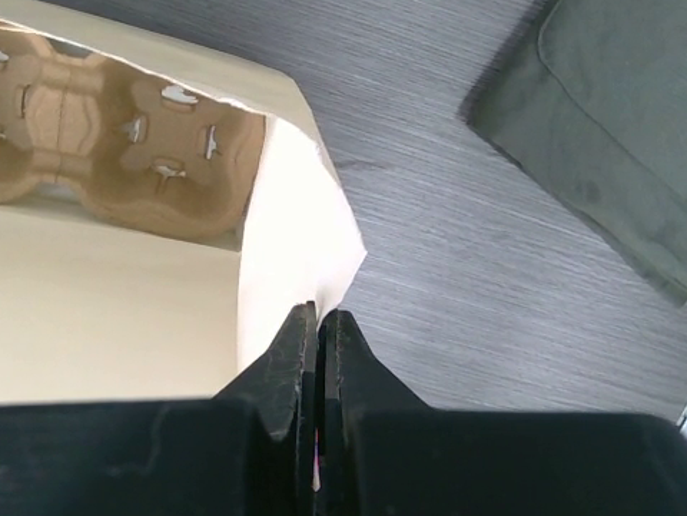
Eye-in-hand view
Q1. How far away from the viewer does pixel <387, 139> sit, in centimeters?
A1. 36.1 centimeters

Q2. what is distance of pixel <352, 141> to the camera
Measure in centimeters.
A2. 36.1 centimeters

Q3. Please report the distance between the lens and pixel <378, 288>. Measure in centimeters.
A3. 39.0 centimeters

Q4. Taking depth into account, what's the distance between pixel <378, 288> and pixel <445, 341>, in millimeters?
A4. 63 millimeters

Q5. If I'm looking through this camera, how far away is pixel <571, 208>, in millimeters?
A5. 347 millimeters

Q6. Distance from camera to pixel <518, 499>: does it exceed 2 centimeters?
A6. yes

